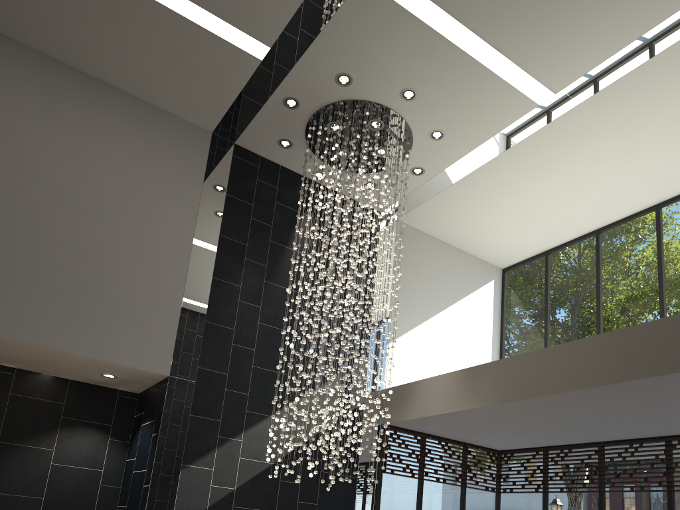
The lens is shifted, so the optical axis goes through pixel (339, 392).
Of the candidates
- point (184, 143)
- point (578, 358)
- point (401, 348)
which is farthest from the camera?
point (401, 348)

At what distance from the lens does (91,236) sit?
6.08m

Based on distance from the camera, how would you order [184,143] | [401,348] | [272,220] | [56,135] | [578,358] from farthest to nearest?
[401,348]
[272,220]
[184,143]
[56,135]
[578,358]

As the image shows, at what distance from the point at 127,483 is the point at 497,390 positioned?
14.6 feet

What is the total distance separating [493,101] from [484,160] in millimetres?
989

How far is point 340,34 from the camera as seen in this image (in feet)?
18.1

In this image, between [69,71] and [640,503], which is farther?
[640,503]

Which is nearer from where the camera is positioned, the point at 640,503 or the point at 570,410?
the point at 570,410

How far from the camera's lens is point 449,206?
26.7 ft

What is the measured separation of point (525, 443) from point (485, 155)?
12.7 feet

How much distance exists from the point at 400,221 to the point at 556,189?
7.30 feet

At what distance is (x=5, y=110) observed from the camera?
5.81 meters

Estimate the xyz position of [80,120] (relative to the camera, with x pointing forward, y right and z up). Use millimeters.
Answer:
(6206, -2818, 2948)

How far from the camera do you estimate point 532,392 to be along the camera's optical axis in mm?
5770

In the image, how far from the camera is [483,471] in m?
8.62

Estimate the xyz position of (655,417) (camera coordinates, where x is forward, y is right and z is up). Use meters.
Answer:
(6.01, 3.31, -0.26)

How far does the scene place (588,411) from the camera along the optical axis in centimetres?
604

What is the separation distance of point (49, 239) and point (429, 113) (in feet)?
14.1

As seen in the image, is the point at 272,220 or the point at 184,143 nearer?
the point at 184,143

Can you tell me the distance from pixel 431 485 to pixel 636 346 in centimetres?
386

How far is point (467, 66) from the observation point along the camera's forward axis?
572 centimetres

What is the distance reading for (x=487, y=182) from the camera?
7500mm

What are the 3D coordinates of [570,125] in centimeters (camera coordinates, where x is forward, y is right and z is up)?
(637, 256, 297)
